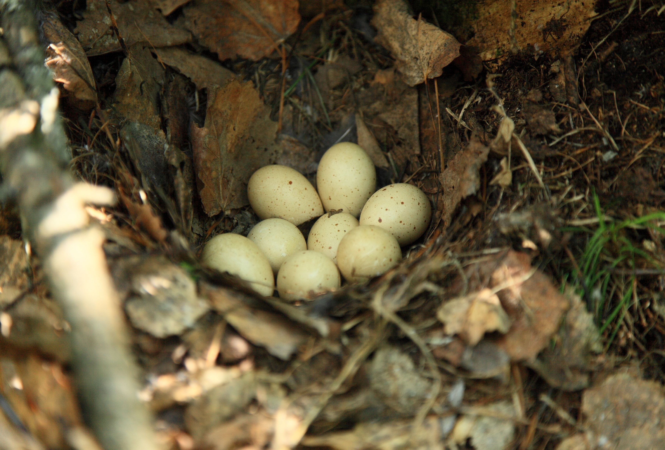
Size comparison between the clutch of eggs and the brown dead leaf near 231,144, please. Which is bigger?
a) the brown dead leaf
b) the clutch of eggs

b

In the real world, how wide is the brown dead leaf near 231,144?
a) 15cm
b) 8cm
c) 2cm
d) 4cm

d

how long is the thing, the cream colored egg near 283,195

4cm

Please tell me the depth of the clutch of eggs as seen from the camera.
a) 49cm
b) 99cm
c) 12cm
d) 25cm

d

